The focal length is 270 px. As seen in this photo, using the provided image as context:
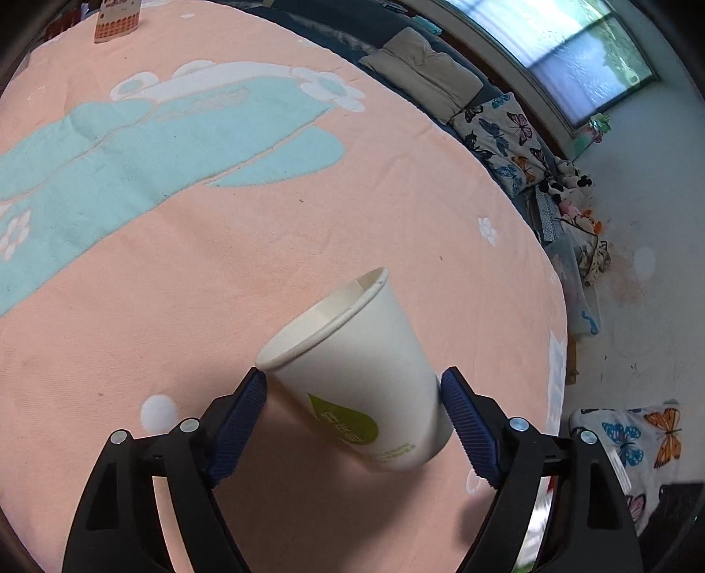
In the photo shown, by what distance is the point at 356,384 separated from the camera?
9.3cm

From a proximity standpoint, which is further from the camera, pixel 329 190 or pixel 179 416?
pixel 329 190

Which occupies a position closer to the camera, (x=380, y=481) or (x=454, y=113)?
(x=380, y=481)

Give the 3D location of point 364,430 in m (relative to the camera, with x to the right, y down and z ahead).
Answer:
(0.005, 0.054, 0.102)

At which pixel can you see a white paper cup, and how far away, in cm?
[365, 375], 9.3 cm

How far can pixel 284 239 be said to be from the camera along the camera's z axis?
0.528 feet

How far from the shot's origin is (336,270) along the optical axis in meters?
0.172

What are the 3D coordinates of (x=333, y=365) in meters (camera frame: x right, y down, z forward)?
(-0.006, 0.022, 0.089)

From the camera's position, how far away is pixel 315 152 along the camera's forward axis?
0.648 ft

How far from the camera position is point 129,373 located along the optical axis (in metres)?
0.096

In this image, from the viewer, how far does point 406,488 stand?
147 mm

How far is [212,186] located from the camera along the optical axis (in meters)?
0.148

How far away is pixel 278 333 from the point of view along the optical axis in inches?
5.42

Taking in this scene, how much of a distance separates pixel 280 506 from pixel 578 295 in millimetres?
1160

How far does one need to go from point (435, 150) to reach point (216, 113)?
10.21 inches

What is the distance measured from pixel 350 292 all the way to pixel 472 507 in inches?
8.53

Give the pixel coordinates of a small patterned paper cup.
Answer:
(116, 20)

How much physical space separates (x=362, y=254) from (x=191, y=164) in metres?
0.138

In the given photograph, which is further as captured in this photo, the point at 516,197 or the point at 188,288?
the point at 516,197

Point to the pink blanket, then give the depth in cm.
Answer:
[265,246], 15.4 cm
